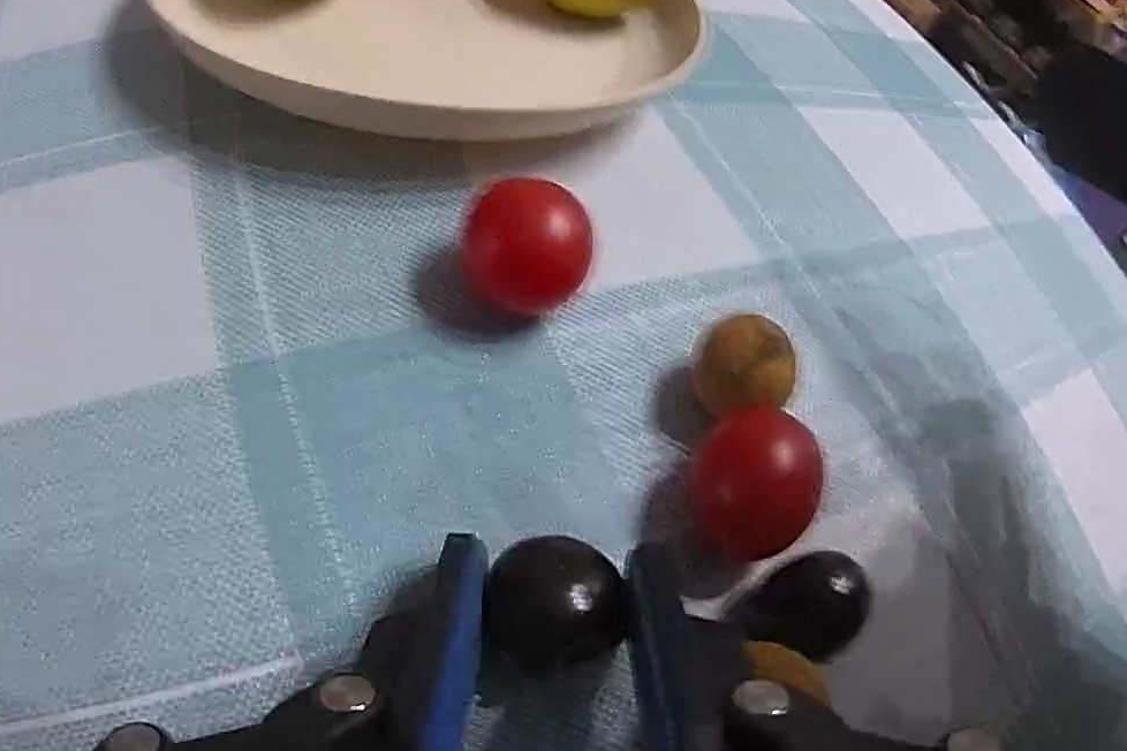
With image rows numbered from the top starting at zero, is the row number of the dark round fruit located at 551,593 larger than that of the red fruit located at 756,473? yes
If a zoomed-in crop is centered on the red fruit located at 756,473 and I want it on the dark round fruit located at 551,593 instead, which way do I slide the crop, right or left? left
To get the red fruit located at 756,473 sliding toward the dark round fruit located at 551,593, which side of it do I hit, left or right, camera view? right
